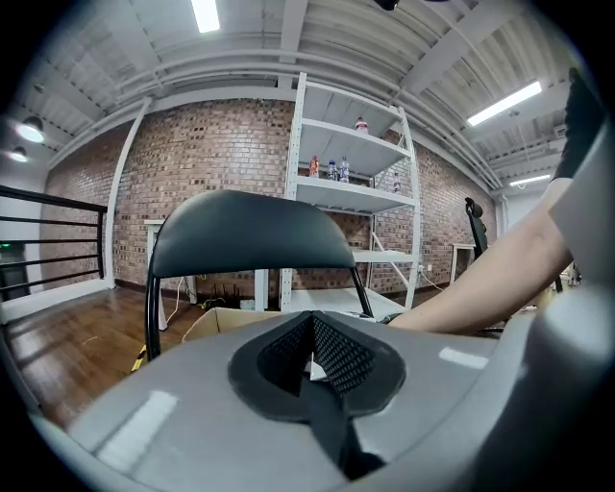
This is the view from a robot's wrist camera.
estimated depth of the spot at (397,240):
1.7 metres.
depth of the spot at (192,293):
1.2 metres.
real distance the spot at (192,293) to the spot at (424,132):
4.2 metres.
